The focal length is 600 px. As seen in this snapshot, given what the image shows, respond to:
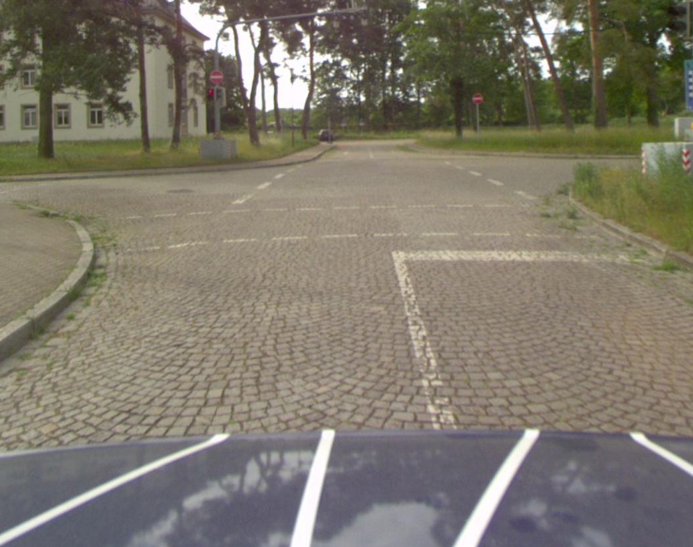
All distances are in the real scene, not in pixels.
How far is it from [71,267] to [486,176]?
13638 mm

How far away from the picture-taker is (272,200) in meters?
13.9

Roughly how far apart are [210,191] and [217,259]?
8322 mm

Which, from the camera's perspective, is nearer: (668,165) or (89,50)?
(668,165)

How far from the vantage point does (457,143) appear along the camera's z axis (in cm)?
3792

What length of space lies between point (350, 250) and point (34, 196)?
38.2 ft

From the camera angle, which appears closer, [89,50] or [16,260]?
[16,260]

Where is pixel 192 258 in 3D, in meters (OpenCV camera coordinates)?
(-2.10, -0.23, 8.33)

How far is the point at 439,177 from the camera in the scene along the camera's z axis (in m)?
18.7

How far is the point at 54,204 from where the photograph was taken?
14.8 meters

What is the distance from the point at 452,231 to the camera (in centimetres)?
972

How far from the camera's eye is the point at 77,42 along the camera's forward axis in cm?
2440

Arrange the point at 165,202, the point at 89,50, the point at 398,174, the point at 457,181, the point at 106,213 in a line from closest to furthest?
the point at 106,213
the point at 165,202
the point at 457,181
the point at 398,174
the point at 89,50

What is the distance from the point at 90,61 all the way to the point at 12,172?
5134mm

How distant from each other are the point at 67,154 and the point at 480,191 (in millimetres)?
21995

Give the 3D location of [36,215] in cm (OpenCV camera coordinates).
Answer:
(-643, -120, 1238)

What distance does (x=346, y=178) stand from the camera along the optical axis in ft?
61.7

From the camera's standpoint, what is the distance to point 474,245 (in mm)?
8621

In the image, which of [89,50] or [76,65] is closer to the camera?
[76,65]

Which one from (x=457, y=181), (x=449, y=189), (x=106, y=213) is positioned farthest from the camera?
(x=457, y=181)

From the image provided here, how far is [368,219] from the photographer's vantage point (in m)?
11.0

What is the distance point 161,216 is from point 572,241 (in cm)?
779

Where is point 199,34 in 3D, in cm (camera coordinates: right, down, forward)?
(-1561, -2488, 5951)
